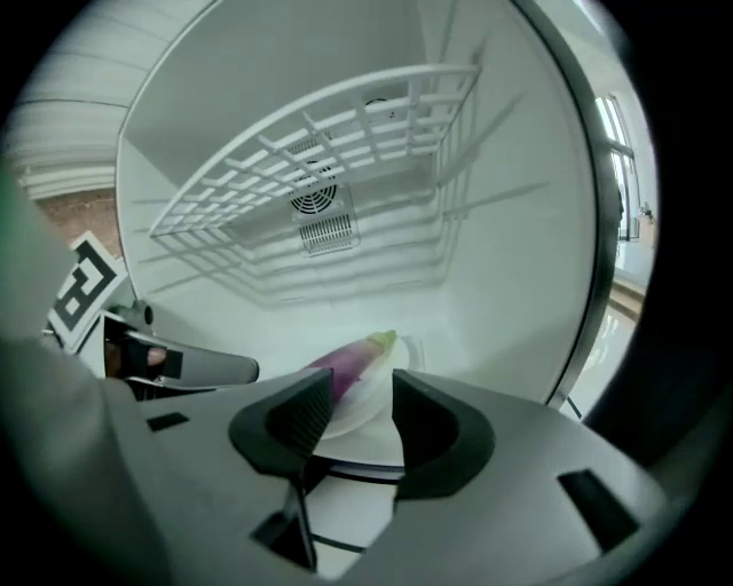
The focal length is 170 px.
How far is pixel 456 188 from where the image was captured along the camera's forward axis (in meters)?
0.14

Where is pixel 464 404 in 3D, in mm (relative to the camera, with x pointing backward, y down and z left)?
(-61, 49, -42)

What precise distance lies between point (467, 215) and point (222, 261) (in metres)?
0.36

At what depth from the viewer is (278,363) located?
0.866ft

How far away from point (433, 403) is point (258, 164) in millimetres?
206

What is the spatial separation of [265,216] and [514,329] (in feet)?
1.20

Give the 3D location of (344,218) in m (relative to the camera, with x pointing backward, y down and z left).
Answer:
(-0.253, -0.112, 0.036)

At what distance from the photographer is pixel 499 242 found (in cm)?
9.8

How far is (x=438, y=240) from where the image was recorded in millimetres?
238

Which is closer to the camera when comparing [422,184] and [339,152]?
[339,152]

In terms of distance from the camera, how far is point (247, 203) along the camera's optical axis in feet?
0.63

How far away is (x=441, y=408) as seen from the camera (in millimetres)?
62

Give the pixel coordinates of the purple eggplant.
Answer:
(349,361)

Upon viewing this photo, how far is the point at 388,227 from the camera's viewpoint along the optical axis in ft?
0.81

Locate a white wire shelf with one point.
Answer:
(310, 150)

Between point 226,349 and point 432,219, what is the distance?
0.38 meters

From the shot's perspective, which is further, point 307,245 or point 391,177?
point 307,245

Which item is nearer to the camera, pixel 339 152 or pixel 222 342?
pixel 339 152

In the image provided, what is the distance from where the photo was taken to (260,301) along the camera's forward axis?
1.068ft

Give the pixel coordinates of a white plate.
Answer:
(357, 404)
